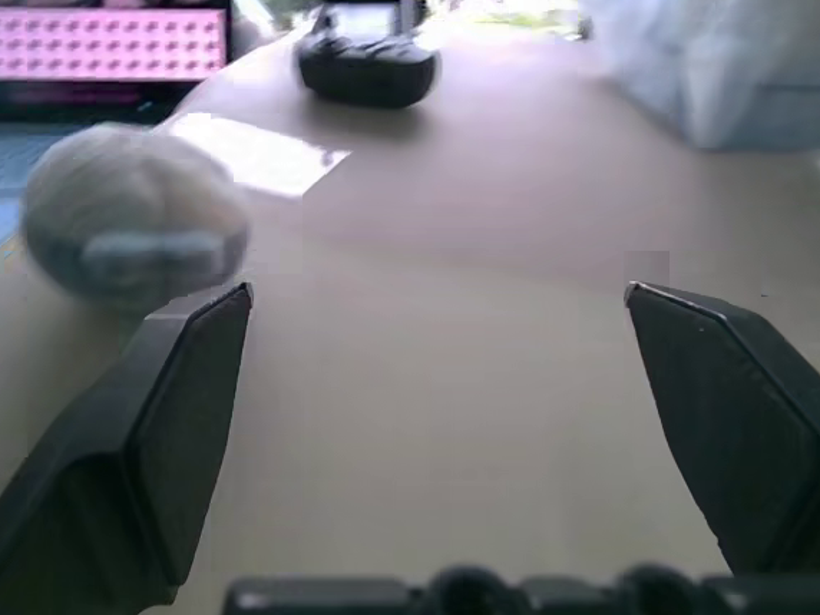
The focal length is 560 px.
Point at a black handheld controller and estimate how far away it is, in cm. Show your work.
Pixel: (367, 52)
Edge pixels: (295, 55), (416, 41)
Size in pixels = sqrt((416 - 295)^2 + (55 - 41)^2) = 122 px
True size: about 8.1 cm
Distance = focal length * true size / size in pixels = 560 * 8.1 / 122 = 37.2 cm
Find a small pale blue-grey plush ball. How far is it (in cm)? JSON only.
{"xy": [129, 212], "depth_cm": 19.8}
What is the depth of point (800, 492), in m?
0.061
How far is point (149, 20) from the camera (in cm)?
57.5
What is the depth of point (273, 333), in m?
0.205
